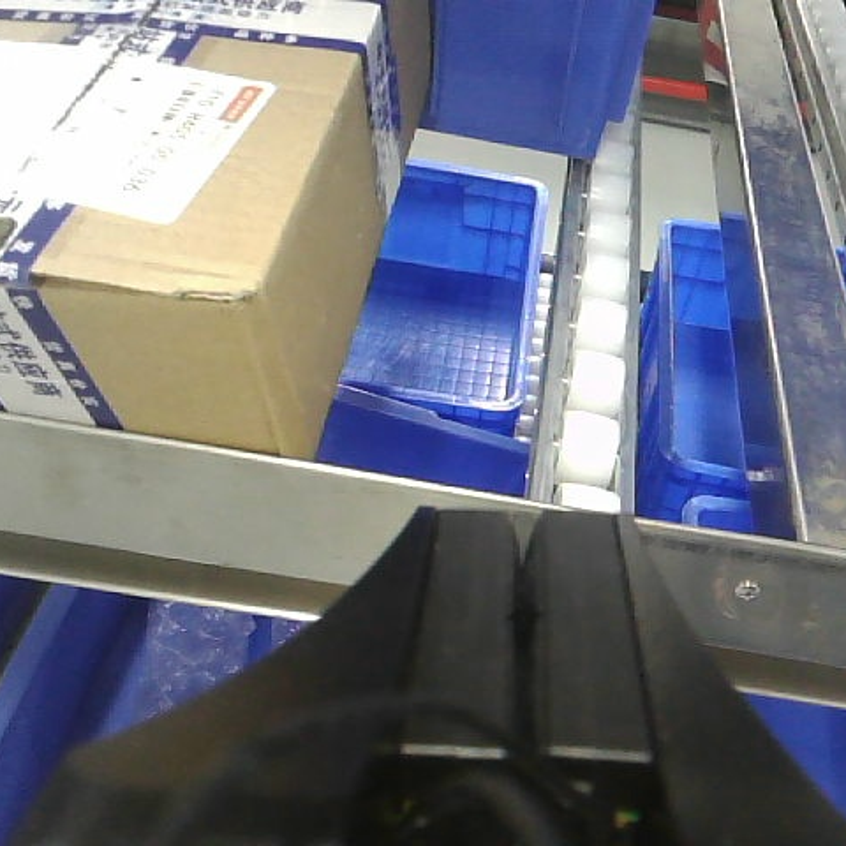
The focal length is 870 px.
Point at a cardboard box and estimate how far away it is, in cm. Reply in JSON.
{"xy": [205, 325], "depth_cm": 24.2}
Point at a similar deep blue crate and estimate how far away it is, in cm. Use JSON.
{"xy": [534, 74], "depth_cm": 46.9}
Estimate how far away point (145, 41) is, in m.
0.315
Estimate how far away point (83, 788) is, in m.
0.061
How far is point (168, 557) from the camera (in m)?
0.330
